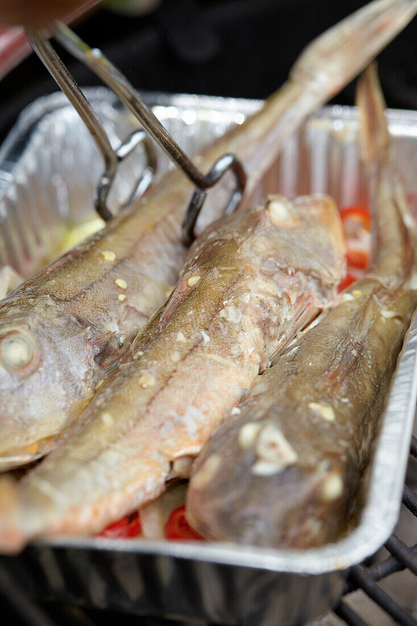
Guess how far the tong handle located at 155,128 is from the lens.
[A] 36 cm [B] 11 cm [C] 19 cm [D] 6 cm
A
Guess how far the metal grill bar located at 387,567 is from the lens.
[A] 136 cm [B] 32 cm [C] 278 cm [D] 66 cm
B
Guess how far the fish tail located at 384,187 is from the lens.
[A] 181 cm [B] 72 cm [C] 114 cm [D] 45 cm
D
